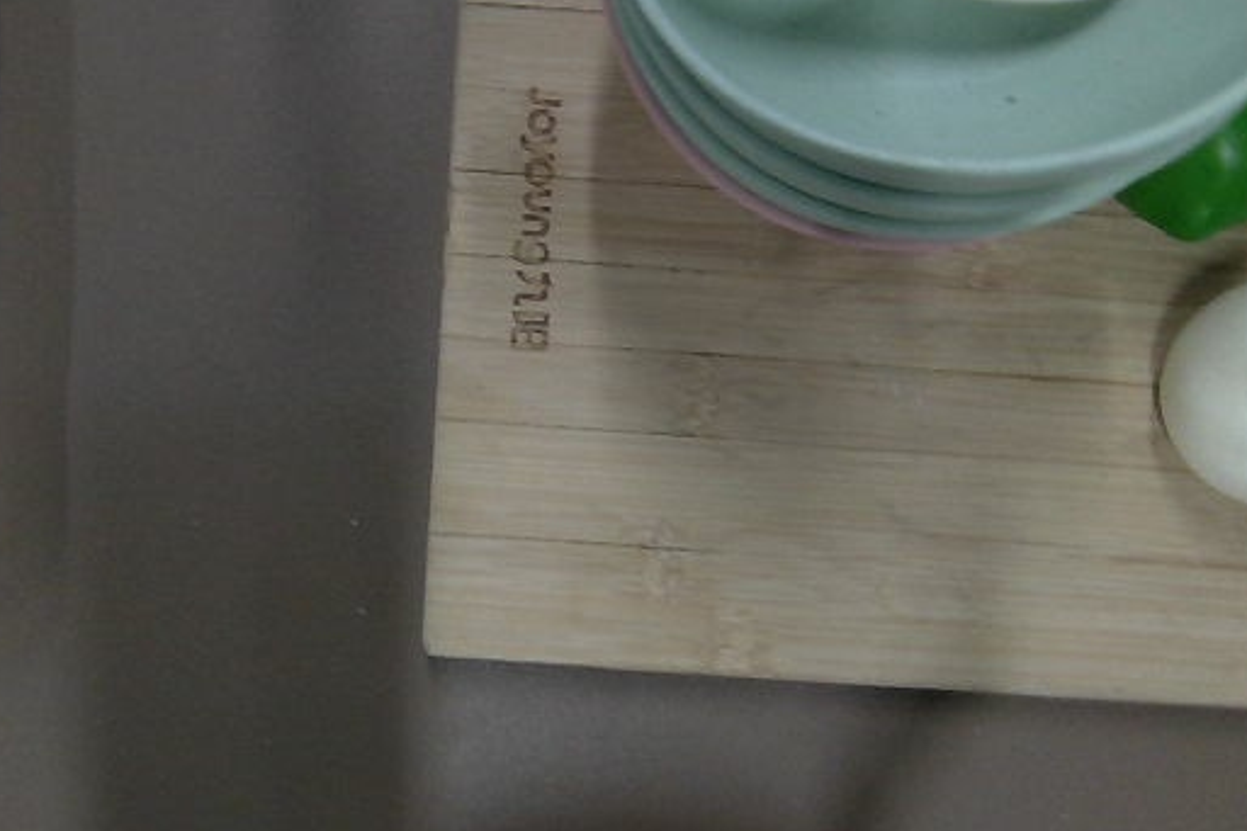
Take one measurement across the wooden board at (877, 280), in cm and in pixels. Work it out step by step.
True span ≈ 19.7 cm
Edge pixels: (448, 253), (1195, 301)
Span in the image = √((1195 − 448)² + (301 − 253)²) = 749 px
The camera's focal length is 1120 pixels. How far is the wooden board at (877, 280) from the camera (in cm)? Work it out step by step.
Distance = focal length × true span / span in the image = 1120 × 19.7 / 749 = 29.5 cm
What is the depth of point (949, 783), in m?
0.308
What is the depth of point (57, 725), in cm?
30.7
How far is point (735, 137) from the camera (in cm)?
20.8
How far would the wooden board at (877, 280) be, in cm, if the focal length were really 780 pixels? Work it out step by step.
Distance = focal length × true span / span in the image = 780 × 19.7 / 749 = 20.5 cm
